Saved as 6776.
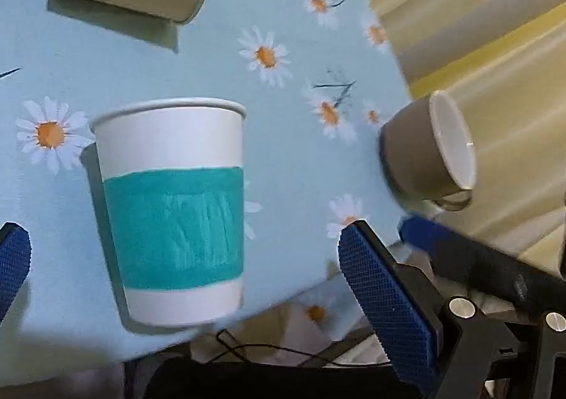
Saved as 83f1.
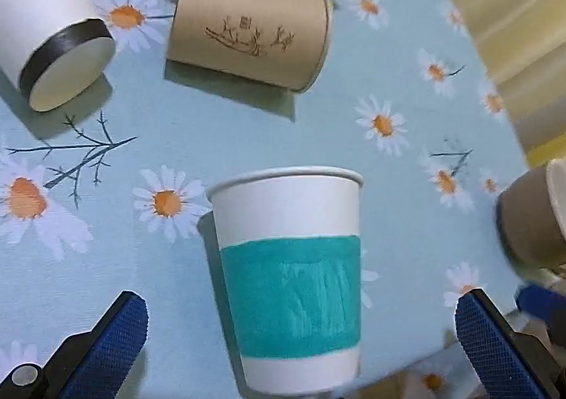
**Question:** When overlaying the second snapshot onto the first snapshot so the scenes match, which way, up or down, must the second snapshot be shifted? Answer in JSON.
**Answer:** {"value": "up"}

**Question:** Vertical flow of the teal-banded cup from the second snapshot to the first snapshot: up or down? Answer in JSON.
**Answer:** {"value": "up"}

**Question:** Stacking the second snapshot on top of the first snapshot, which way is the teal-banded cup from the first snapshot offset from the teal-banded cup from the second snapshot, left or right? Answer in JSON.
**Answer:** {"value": "left"}

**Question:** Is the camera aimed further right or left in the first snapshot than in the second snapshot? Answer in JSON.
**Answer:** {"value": "right"}

